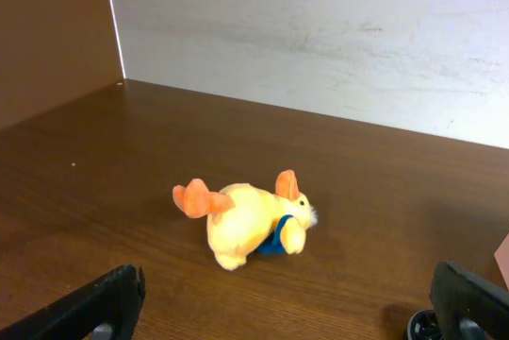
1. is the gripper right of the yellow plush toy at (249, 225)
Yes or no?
Yes.
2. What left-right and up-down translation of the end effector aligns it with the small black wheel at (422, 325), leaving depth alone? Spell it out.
Right ten centimetres / down fourteen centimetres.
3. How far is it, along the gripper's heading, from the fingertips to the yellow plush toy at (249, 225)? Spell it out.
Fifteen centimetres.
